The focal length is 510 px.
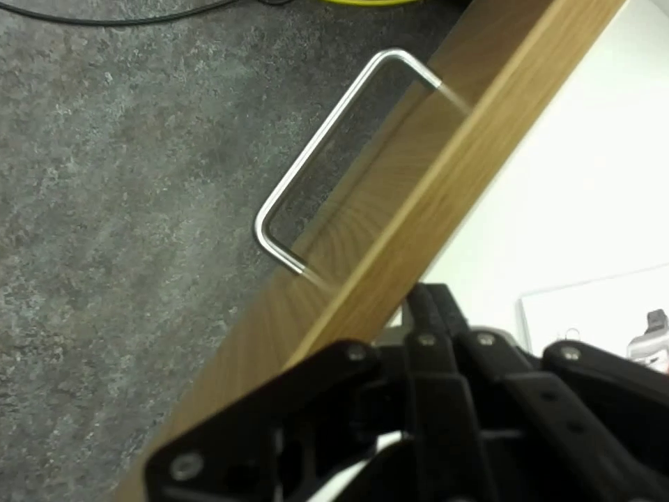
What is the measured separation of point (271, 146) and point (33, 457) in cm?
78.7

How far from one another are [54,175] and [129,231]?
0.551 feet

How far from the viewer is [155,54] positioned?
3.090 feet

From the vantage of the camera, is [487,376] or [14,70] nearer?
[487,376]

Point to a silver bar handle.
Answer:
(319, 142)

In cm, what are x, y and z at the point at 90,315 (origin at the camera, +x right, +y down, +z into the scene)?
(-47.9, 12.6, 99.5)

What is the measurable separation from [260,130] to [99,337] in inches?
20.34

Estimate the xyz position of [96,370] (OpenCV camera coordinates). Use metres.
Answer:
(-0.475, 0.239, 1.013)

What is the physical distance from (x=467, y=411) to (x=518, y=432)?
1.2 centimetres

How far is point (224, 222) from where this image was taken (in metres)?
1.003

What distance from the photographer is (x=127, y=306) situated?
1002mm

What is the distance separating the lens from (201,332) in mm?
1030

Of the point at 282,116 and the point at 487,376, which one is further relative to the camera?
the point at 282,116

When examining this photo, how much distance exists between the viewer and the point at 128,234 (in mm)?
982

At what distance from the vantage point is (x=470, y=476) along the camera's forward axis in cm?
7.5

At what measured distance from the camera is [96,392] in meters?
1.019

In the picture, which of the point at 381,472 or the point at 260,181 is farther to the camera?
the point at 260,181

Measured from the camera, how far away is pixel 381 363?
12.3 centimetres
